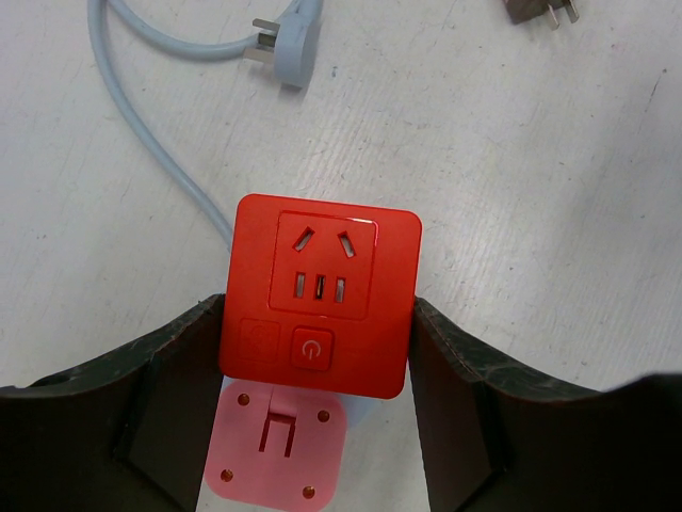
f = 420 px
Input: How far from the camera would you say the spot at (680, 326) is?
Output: 9.9 inches
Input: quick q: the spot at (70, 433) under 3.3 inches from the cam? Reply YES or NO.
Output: YES
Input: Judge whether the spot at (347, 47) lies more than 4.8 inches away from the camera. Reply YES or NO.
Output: YES
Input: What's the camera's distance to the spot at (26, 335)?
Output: 9.8 inches
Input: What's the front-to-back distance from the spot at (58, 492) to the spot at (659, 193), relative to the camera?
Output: 7.4 inches
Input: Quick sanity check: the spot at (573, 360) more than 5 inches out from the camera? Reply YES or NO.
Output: YES
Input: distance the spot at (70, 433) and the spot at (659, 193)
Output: 12.3 inches
